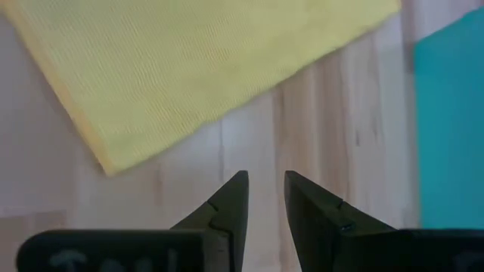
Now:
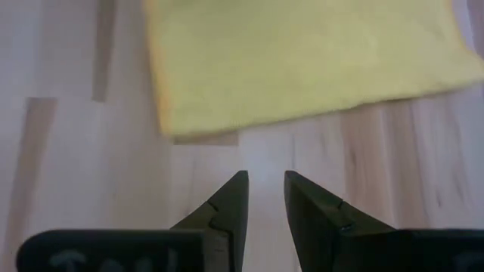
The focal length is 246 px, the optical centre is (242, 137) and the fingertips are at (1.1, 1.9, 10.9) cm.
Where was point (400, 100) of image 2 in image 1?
[329, 53]
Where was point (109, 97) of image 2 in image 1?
out of view
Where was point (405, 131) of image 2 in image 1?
[333, 80]
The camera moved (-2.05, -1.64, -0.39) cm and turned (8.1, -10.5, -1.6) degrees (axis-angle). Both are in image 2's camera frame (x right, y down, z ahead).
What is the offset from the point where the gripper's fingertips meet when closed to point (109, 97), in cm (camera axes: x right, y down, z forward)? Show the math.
Match in image 1: out of view, so can't triangulate
Depth ≈ 16.3 cm
Right of the camera = (x - centre x) × depth / focal length = (109 - 242) × 16.3 / 246 = -8.8 cm
Down from the camera = (y - centre y) × depth / focal length = (97 - 137) × 16.3 / 246 = -2.7 cm
Offset = (right, down, depth) - fingertips = (-8.8, -2.7, 16.3) - (1.1, 1.9, 10.9) = (-9.9, -4.6, 5.4) cm
Between the fingers? no
